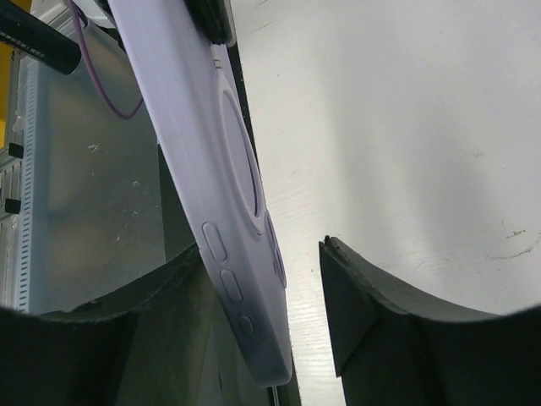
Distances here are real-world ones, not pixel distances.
Straight-line distance, the spot at pixel column 368, row 212 to the spot at pixel column 134, row 205? 34.4 cm
What distance is the spot at pixel column 409, row 107 from the camera at? 34.2 cm
Distance between the spot at pixel column 23, row 185 and the spot at pixel column 149, row 241 please 38.3 cm
Please report the distance between the lens and the spot at pixel column 134, row 205. 49.6 cm
